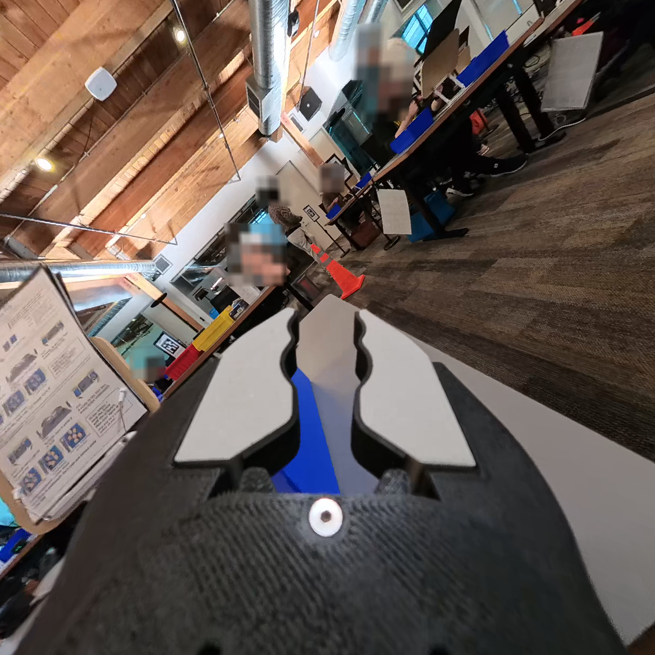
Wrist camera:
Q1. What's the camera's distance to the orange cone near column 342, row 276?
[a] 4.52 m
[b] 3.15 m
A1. [b]

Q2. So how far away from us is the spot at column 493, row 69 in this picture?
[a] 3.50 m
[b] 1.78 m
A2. [b]

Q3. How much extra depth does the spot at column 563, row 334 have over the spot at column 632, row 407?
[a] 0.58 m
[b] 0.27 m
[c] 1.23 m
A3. [b]

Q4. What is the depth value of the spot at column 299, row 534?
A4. 0.05 m

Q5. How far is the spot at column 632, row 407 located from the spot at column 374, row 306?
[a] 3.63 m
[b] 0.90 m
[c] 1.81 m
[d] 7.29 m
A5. [c]

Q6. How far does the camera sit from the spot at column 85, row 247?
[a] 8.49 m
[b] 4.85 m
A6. [b]

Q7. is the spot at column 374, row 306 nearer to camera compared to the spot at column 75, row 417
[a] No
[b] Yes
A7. [a]

